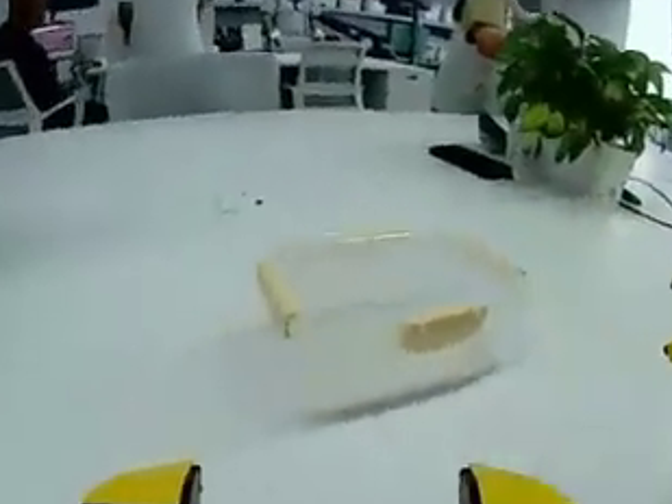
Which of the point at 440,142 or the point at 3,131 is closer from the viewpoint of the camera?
the point at 440,142

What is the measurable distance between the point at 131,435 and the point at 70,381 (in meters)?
0.07

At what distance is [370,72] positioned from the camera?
3450 mm

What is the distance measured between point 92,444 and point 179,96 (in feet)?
3.35

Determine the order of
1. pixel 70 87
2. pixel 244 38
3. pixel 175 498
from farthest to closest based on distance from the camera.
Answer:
pixel 244 38 > pixel 70 87 > pixel 175 498

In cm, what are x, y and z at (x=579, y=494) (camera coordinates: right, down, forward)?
(15.1, 14.9, 22.7)

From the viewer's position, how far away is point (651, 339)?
37.5cm

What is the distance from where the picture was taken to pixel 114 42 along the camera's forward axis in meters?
2.39

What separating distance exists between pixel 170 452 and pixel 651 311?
0.49 metres

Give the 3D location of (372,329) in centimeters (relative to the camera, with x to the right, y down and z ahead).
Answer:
(2.2, 4.5, 26.9)

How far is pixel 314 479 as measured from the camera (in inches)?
9.39

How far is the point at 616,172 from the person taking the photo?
2.304 feet

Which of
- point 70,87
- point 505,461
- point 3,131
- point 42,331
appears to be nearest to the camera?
point 505,461

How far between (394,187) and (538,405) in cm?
43.6

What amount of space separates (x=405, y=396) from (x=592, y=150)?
63.1cm

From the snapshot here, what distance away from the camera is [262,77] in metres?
1.17

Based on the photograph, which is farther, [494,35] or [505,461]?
[494,35]

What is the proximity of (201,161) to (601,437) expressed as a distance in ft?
2.21

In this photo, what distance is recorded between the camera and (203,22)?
2.59m

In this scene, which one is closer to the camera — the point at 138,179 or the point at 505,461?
the point at 505,461

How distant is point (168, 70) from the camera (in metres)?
1.05

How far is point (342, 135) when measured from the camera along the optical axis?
952 millimetres

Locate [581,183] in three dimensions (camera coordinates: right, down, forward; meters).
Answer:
(0.446, -0.125, 0.746)
